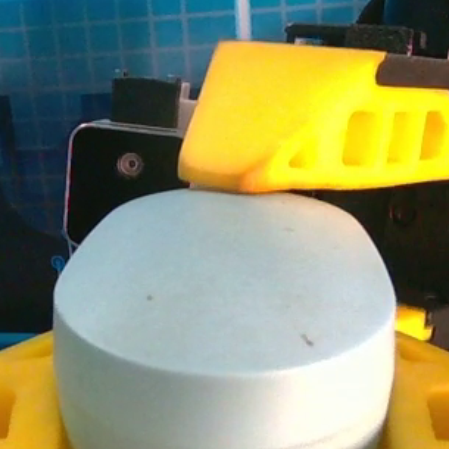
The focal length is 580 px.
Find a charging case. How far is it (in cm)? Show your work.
Location: (225, 321)
Edge pixels: (55, 348), (393, 348)
Apparent size = 393 − 55 = 338 px
Real size ≈ 3.8 cm
Distance = focal length × real size ÷ apparent size = 580 × 3.8 ÷ 338 = 6.5 cm
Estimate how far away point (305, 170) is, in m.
0.092
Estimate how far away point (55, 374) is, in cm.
6.7
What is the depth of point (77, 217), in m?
0.189
